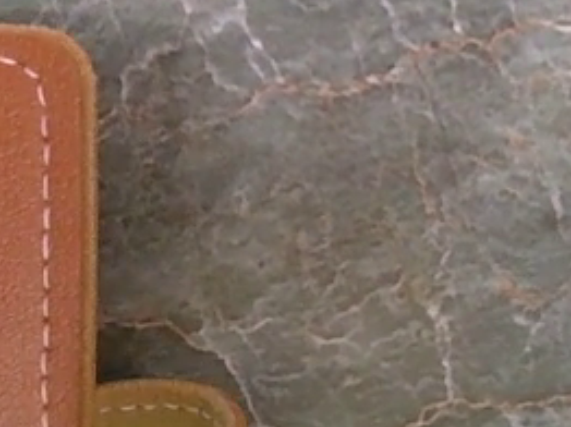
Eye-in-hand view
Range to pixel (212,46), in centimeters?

9.3 cm

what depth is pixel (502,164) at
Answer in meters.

0.093 m

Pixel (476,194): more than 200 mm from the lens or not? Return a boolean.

false

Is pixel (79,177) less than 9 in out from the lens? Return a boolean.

true

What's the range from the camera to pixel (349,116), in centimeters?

9.3 cm

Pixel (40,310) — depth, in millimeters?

97 mm

